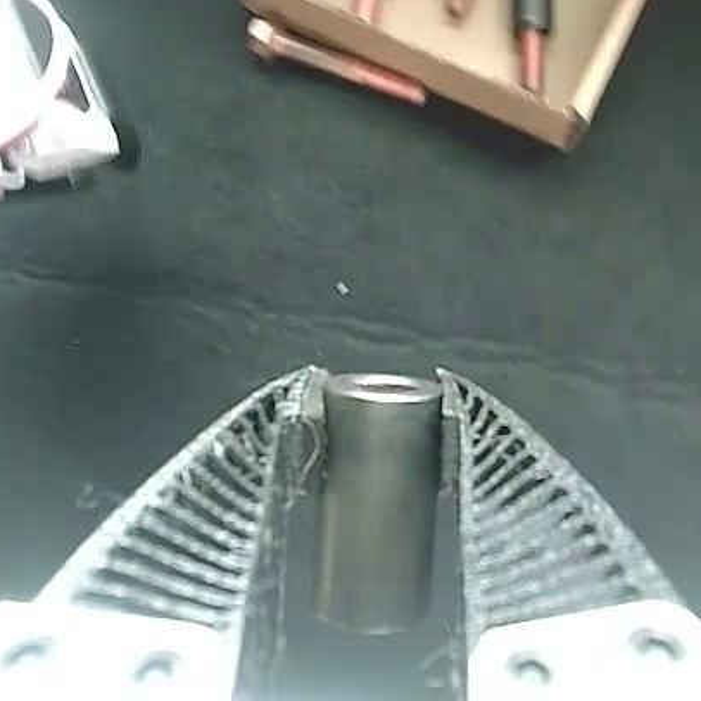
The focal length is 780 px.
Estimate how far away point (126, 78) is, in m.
0.36
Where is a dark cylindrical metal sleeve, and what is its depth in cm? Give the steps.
Location: (382, 513)
Opposite edges: (321, 501), (435, 507)
Span in the image = sqrt((435 - 321)**2 + (507 - 501)**2) = 114 px
Actual span ~ 1.9 cm
Distance = focal length * actual span / span in the image = 780 * 1.9 / 114 = 13.0 cm
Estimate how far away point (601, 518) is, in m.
0.10
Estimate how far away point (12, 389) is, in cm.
34.2
